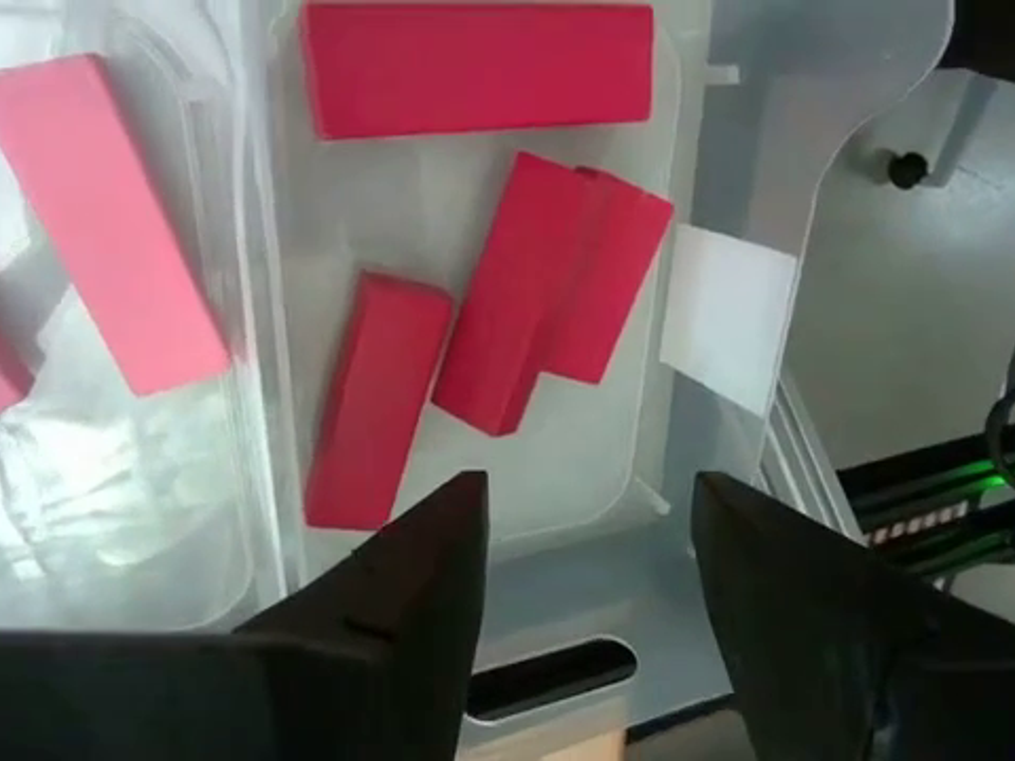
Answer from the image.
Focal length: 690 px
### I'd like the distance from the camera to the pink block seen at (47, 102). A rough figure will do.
14 centimetres

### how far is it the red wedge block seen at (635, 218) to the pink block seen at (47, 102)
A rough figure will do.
15 centimetres

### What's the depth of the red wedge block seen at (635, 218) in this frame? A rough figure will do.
20 centimetres

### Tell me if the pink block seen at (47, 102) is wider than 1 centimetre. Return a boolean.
true

